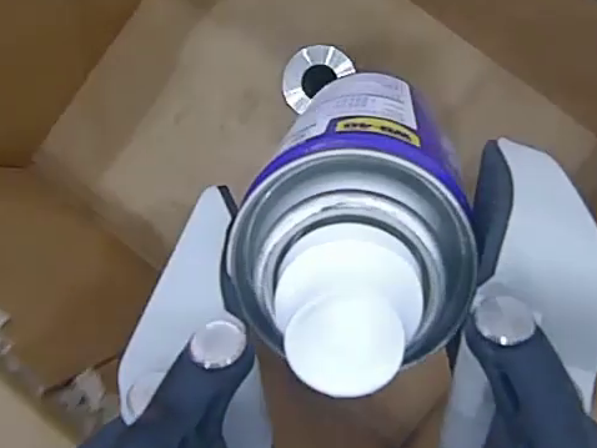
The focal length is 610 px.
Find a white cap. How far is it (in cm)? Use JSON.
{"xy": [349, 295], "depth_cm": 8.8}
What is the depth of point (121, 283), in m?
0.327
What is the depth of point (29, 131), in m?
0.357
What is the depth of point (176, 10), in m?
0.368
